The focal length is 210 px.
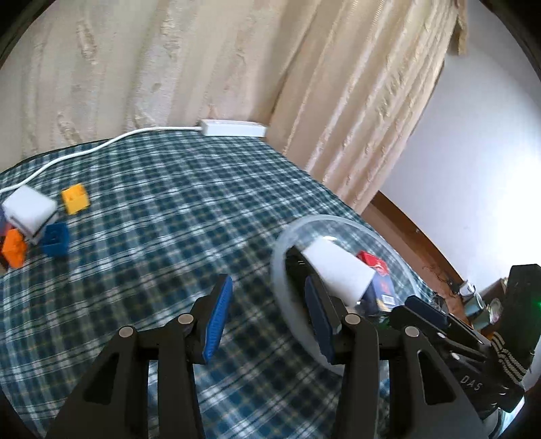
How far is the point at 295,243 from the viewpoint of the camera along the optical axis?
0.233 metres

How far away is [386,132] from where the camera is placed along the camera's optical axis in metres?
1.001

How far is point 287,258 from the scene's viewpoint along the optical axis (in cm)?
20.4

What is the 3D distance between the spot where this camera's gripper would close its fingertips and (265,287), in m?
0.084

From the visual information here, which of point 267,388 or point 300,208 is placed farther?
point 300,208

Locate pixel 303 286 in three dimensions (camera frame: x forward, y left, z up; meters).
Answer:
(0.176, -0.032, -0.054)

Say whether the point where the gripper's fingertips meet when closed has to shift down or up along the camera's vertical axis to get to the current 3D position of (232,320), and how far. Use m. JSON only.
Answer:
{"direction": "down", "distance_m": 0.052}

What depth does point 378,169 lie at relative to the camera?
1165 millimetres

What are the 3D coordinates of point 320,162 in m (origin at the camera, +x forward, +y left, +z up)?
(0.783, -0.214, 0.249)

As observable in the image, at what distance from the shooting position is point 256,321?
0.178 metres

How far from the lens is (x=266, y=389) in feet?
0.435

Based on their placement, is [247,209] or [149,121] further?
[149,121]

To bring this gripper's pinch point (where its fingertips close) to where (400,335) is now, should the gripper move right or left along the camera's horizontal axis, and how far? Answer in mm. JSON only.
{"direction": "right", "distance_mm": 55}

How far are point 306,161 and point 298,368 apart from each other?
1.943ft

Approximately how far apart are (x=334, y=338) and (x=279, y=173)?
363mm

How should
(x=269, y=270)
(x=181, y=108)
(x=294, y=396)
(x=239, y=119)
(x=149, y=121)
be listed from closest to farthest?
(x=294, y=396)
(x=269, y=270)
(x=149, y=121)
(x=181, y=108)
(x=239, y=119)

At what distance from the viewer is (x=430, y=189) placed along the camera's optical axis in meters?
1.883

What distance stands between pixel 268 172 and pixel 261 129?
0.197 m

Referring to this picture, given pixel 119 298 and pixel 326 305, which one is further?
pixel 119 298

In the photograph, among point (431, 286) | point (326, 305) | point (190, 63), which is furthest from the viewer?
point (431, 286)

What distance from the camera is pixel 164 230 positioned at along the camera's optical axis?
216 millimetres

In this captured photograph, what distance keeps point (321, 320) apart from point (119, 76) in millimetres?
445

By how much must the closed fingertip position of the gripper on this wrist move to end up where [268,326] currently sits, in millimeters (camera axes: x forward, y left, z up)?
(48, -1, -60)

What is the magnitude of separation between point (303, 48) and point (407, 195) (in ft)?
8.012

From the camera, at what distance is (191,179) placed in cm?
29.8

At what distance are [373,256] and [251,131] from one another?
417 millimetres

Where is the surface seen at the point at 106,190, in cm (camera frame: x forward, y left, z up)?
(22.3, 22.5, 4.9)
